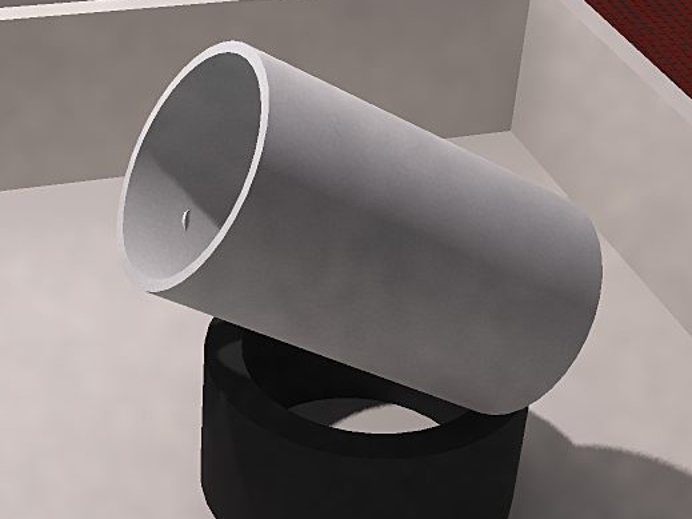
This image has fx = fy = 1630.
What's the camera's distance to the mug at 355,235?
A) 39.2 centimetres
B) 19.4 centimetres
Answer: A
What's the camera's distance to the spot at pixel 427,55?
A) 245.6 centimetres
B) 66.6 centimetres
C) 34.7 centimetres
D) 127.9 centimetres
Answer: B
What's the camera's distance to the spot at pixel 646,327?
A) 58.7 centimetres
B) 32.9 centimetres
Answer: A
